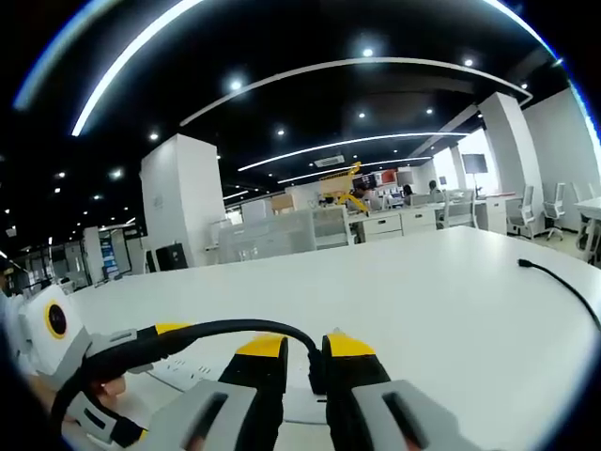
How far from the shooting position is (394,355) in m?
0.15

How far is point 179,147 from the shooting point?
2296mm

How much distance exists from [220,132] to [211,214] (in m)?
1.68

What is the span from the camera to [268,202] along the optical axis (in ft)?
7.68

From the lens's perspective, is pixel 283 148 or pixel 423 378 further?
pixel 283 148

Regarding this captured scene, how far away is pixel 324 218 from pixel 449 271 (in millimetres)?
1735

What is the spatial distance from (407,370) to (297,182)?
5463 mm

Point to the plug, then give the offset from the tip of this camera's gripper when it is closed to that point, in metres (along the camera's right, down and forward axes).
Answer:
(317, 366), offset (-0.001, 0.035, -0.009)

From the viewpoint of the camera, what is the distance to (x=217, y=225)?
93.95 inches

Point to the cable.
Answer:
(216, 329)

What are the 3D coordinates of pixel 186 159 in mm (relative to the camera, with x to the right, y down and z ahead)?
(-1752, -1196, 2443)

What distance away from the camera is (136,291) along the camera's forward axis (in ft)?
1.80

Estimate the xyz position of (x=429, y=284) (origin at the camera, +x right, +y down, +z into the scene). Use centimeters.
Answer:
(20.6, 7.4, 26.9)

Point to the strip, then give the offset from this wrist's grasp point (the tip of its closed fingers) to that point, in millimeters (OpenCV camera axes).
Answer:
(188, 374), offset (-138, 94, 26)

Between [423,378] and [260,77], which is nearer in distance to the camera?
[423,378]

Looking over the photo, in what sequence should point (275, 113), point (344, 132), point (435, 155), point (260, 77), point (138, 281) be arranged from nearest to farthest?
point (138, 281) → point (260, 77) → point (275, 113) → point (344, 132) → point (435, 155)

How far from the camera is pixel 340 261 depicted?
1.757 feet

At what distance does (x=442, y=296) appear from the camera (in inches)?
8.69

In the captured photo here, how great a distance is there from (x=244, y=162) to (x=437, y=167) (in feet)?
18.92

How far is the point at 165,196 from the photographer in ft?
7.84
